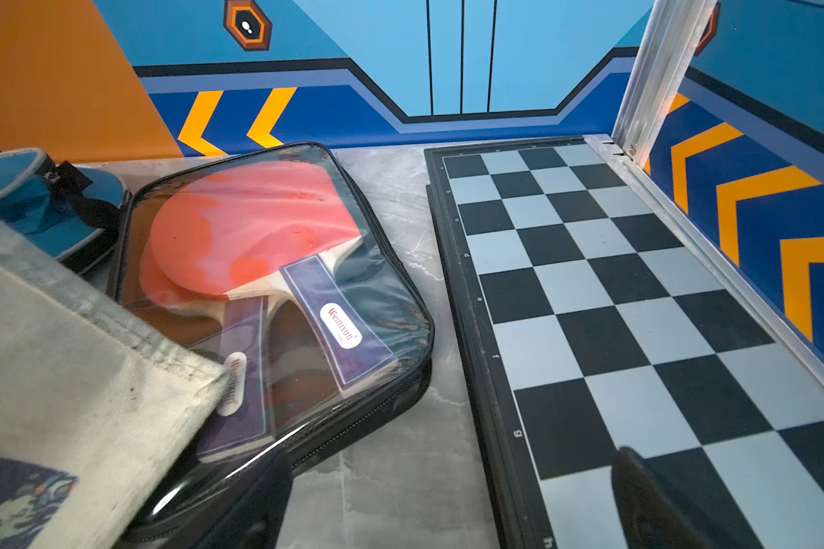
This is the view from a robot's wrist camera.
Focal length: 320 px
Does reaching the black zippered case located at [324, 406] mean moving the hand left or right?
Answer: left
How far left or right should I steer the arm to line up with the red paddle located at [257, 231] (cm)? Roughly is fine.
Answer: 15 to the left
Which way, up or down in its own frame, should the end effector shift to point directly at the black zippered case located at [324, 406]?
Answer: down
